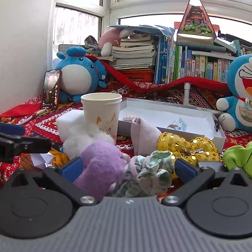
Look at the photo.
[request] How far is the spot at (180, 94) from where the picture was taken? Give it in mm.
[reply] around 555 millimetres
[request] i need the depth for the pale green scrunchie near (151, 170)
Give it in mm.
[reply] around 137 millimetres
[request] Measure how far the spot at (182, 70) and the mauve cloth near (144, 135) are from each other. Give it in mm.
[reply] around 436 millimetres
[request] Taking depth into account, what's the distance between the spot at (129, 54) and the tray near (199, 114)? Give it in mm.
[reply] around 371 millimetres
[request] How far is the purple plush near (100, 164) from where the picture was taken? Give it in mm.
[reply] around 153 millimetres
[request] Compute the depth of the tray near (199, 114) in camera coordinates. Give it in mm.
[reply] around 434 millimetres
